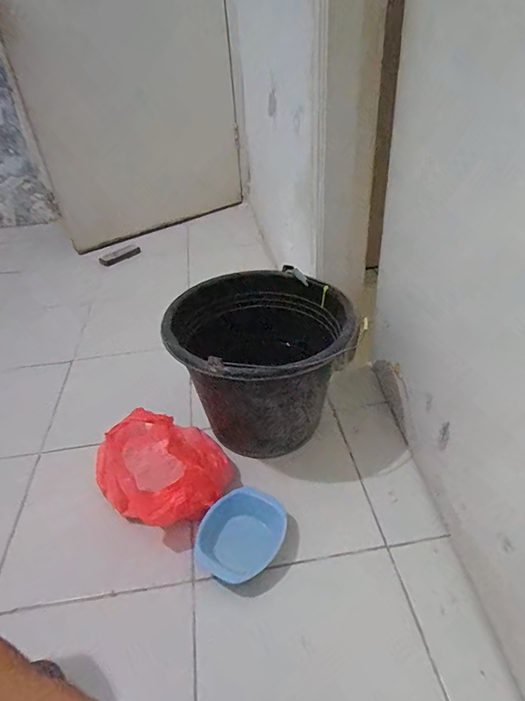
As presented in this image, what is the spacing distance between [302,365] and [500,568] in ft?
1.326

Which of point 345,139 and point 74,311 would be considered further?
point 74,311

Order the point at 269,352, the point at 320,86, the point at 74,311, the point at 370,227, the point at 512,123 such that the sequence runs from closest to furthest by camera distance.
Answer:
the point at 512,123, the point at 320,86, the point at 370,227, the point at 269,352, the point at 74,311

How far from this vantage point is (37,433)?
1036 millimetres

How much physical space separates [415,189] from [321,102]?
0.693ft

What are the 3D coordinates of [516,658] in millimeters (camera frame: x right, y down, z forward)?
(319, 386, 531)

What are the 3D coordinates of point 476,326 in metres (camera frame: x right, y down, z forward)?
(0.386, -0.044, 0.764)

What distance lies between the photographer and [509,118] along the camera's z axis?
0.587m

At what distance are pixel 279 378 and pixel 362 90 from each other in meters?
0.479

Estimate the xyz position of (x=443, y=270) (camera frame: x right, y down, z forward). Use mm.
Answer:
(322, -143, 751)

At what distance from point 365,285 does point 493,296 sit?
26.8 cm

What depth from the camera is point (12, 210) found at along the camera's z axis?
77.53 inches

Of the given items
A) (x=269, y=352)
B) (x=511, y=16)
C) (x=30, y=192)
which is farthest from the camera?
(x=30, y=192)

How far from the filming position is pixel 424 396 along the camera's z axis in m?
0.794

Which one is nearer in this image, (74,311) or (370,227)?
(370,227)

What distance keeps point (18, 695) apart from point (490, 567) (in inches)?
23.89

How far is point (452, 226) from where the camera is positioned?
0.706m

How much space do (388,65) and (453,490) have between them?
27.36 inches

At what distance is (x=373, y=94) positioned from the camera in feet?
2.258

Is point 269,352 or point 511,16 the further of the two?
point 269,352

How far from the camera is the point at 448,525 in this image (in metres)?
0.674

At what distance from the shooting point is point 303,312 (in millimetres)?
906

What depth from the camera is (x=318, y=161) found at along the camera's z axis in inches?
28.93
